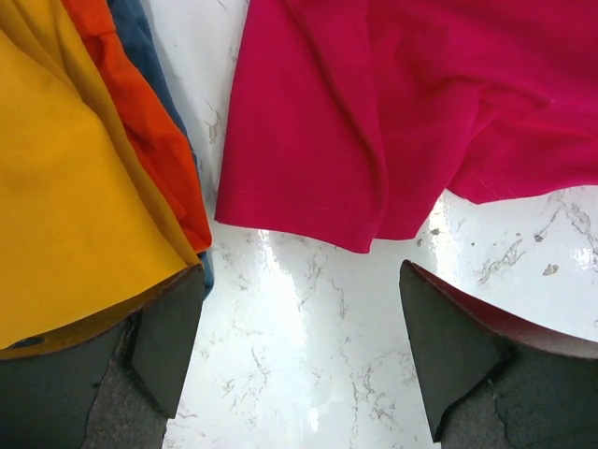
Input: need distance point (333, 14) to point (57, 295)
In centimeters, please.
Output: Around 19.8 cm, point to point.
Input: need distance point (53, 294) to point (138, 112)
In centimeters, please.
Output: Around 9.3 cm, point to point.
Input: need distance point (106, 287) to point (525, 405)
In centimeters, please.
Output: Around 16.5 cm, point to point.
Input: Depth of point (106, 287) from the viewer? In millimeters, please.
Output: Estimated at 166 mm.
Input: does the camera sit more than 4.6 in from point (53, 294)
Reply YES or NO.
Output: YES
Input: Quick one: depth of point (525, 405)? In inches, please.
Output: About 2.5 in from the camera.
